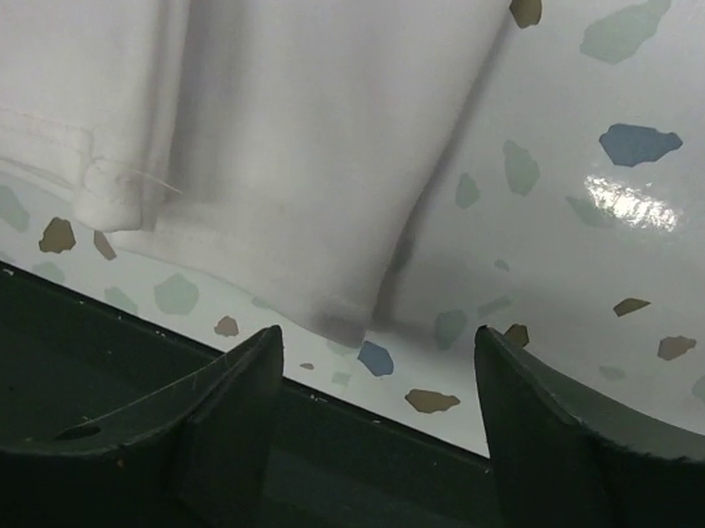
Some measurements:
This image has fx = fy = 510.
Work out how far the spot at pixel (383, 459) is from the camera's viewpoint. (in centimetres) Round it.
About 20 centimetres
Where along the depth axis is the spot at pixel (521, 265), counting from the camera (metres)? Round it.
About 0.15 metres
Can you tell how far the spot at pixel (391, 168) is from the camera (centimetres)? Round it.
About 15 centimetres
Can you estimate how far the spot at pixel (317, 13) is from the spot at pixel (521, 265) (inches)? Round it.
About 4 inches
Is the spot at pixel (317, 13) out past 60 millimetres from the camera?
Yes
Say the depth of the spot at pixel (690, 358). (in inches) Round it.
About 6 inches
